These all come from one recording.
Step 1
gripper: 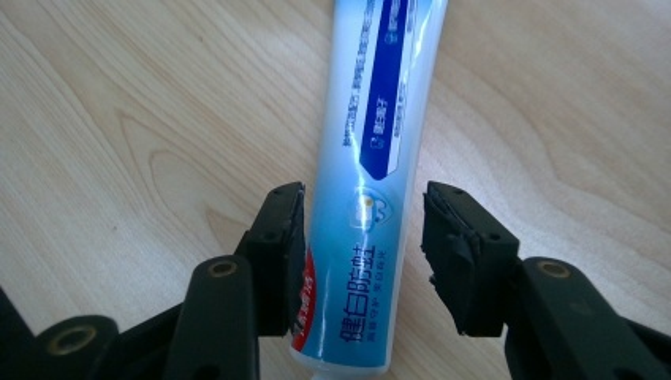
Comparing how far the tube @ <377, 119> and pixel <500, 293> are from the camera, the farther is the tube @ <377, 119>.
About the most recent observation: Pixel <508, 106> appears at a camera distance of 16 centimetres.
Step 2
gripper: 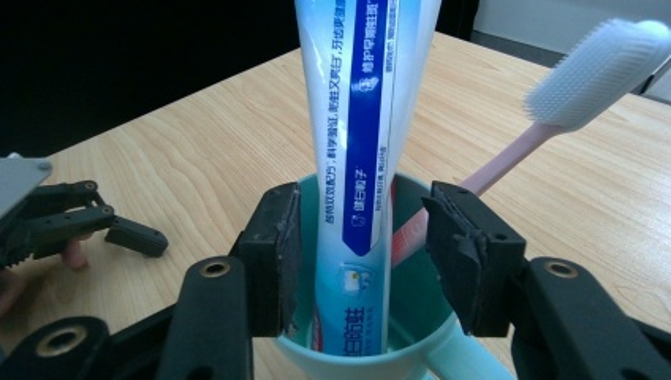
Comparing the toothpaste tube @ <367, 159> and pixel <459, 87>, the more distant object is pixel <459, 87>.
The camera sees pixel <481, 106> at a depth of 35 centimetres.
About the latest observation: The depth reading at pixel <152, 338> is 6 centimetres.
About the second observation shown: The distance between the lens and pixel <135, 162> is 35 centimetres.
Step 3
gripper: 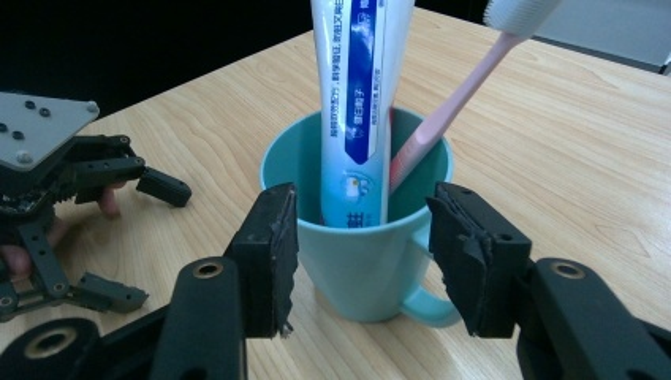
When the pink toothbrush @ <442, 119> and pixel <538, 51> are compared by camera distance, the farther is pixel <538, 51>.
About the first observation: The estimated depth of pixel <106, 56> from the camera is 18 centimetres.
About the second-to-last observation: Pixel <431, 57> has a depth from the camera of 43 centimetres.
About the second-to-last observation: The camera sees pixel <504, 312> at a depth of 7 centimetres.
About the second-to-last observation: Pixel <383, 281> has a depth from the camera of 14 centimetres.
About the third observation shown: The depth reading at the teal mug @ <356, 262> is 14 centimetres.
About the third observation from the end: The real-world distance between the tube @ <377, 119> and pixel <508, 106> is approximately 7 centimetres.
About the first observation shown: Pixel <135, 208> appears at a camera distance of 17 centimetres.
